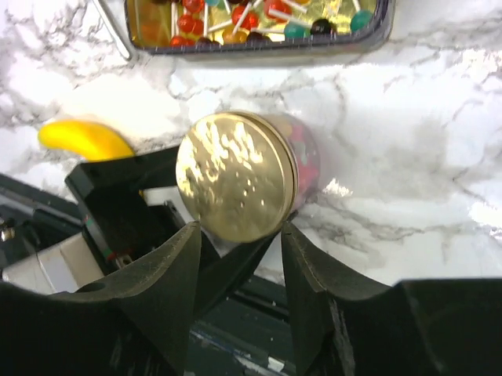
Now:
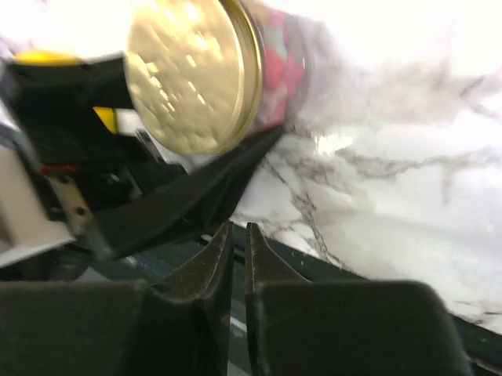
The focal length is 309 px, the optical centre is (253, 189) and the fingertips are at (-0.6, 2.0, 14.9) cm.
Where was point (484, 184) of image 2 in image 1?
[474, 247]
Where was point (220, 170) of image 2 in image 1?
[258, 245]
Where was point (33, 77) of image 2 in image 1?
[101, 175]
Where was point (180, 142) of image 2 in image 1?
[230, 229]
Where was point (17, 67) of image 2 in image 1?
[88, 165]
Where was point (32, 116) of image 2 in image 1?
[101, 209]
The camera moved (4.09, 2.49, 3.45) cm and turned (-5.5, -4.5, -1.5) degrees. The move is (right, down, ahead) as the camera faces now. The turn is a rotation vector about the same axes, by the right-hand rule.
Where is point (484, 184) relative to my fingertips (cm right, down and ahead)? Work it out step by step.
Same point in image 1: (474, 247)
Lens distortion: small
Without the rotation = (474, 247) rotated by (5.5, 4.5, 1.5) degrees = (508, 226)
Disparity in y = 226 - 184 = 42 px
Pixels from centre = 226 - 189 = 37 px
Depth = (focal length · move down - pixels from centre · move ahead) / disparity = (309 · 2.49 - 37 · 3.45) / 42 = (769.41 - 127.65) / 42 = 641.76 / 42 = 15.3 cm
Right of the camera ≈ 11.6 cm
Down from the camera ≈ -0.3 cm
From the fingertips = (right, down, depth) - fingertips = (11.6, -0.3, 15.3) - (-0.6, 2.0, 14.9) = (12.2, -2.3, 0.4) cm
Would closing now pinch that exact spot? no
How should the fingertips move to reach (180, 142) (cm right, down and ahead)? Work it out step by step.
Same point in image 1: (230, 229)
Lens distortion: small
Without the rotation = (230, 229) rotated by (5.5, 4.5, 1.5) degrees = (254, 199)
Disparity in x = 254 - 180 = 74 px
Pixels from centre = 254 - 253 = 1 px
Depth = (focal length · move right - pixels from centre · move ahead) / disparity = (309 · 4.09 - 1 · 3.45) / 74 = (1263.81 - 3.45) / 74 = 1260.36 / 74 = 17.0 cm
Right of the camera = (x - centre x) · depth / focal length = (180 - 253) · 17.0 / 309 = -4.0 cm
Down from the camera = (y - centre y) · depth / focal length = (142 - 189) · 17.0 / 309 = -2.6 cm
From the fingertips = (right, down, depth) - fingertips = (-4.0, -2.6, 17.0) - (-0.6, 2.0, 14.9) = (-3.4, -4.6, 2.1) cm
Would closing now pinch that exact spot? no
